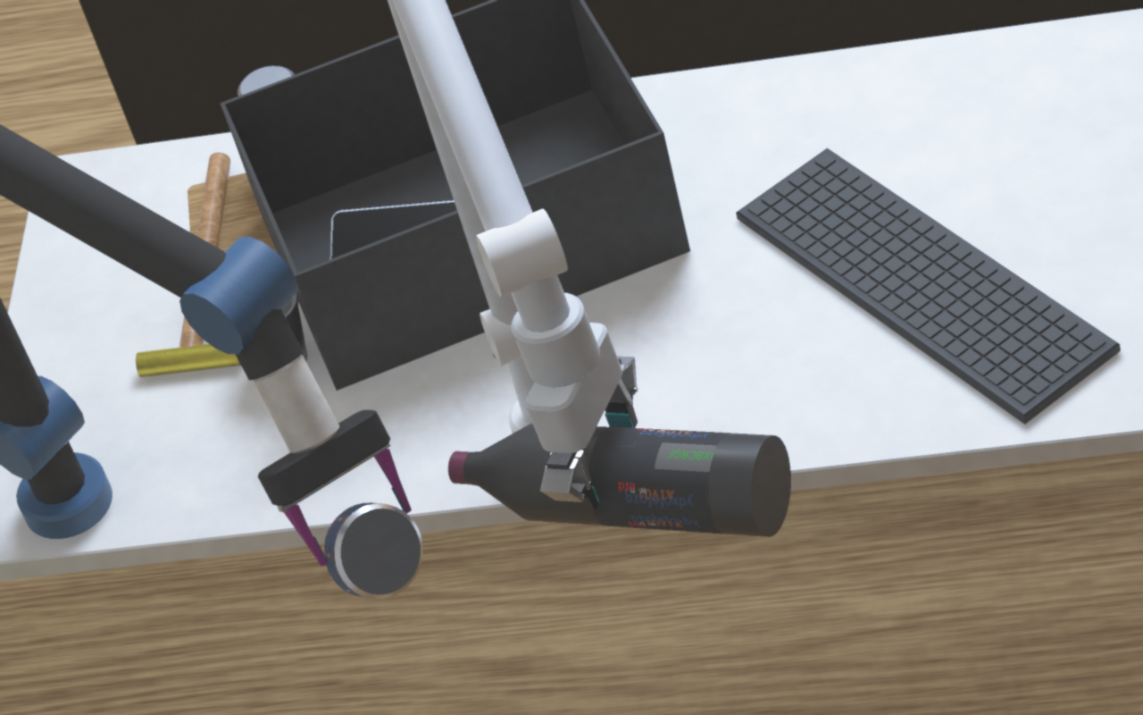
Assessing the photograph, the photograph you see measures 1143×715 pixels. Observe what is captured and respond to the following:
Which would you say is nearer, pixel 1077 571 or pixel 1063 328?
pixel 1063 328

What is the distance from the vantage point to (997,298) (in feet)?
9.701

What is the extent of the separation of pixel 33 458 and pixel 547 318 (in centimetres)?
68.2

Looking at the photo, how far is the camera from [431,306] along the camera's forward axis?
119.56 inches

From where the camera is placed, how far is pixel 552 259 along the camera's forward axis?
2432mm

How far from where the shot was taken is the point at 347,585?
103.05 inches

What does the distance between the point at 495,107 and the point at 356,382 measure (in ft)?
1.298

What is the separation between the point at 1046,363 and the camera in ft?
9.467

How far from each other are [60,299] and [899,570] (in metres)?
1.146

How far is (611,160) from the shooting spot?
2991 mm

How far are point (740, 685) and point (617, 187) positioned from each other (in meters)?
0.887

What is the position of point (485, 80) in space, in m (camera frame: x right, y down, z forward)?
(-0.095, -0.304, 3.255)

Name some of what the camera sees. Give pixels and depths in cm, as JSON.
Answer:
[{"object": "hammer", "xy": [189, 340], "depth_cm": 312.6}, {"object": "keyboard", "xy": [929, 285], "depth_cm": 298.8}]

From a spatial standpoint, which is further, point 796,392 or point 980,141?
point 980,141

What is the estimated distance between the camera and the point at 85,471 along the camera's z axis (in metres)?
3.009

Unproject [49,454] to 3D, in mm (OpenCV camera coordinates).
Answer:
(-517, 96, 2925)

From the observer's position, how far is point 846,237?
10.040ft

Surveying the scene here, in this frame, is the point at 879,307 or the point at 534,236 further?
the point at 879,307
